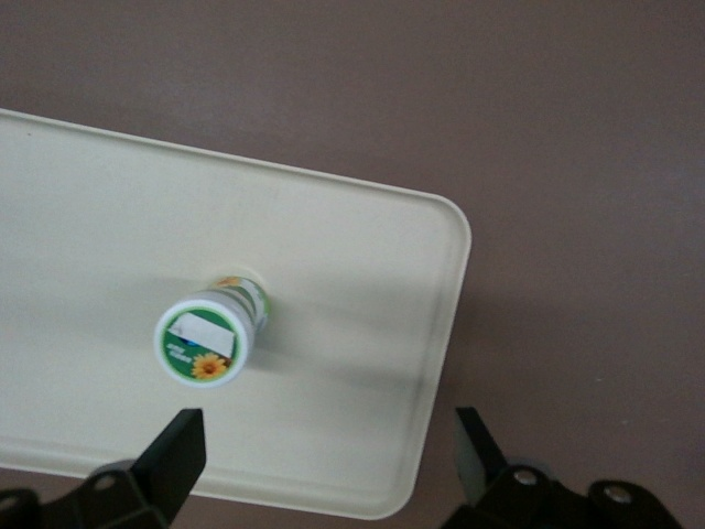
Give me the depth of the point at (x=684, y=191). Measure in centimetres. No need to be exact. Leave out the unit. 33
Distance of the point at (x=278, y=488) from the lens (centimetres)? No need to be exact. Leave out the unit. 35
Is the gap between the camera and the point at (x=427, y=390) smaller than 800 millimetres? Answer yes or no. yes
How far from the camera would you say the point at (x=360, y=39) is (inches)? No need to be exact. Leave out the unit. 12
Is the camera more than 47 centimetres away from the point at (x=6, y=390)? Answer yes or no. no
